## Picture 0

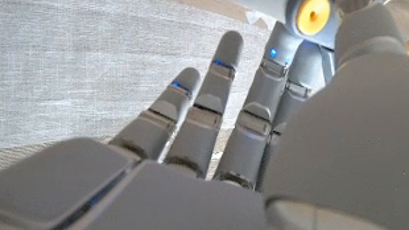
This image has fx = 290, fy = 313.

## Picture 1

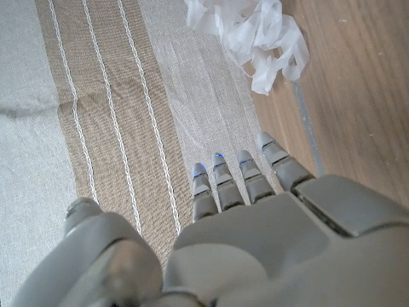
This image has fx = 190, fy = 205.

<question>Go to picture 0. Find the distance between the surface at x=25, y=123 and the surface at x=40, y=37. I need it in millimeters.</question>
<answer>roughly 115 millimetres</answer>
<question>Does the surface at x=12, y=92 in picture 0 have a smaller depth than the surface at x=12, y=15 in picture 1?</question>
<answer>yes</answer>
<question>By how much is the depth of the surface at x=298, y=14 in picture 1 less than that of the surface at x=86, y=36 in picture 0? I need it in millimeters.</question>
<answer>306 millimetres</answer>
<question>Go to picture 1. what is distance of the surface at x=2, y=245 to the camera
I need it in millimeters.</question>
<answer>roughly 561 millimetres</answer>
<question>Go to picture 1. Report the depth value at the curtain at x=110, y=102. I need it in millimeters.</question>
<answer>roughly 560 millimetres</answer>
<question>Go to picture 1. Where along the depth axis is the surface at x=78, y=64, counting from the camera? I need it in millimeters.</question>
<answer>roughly 595 millimetres</answer>
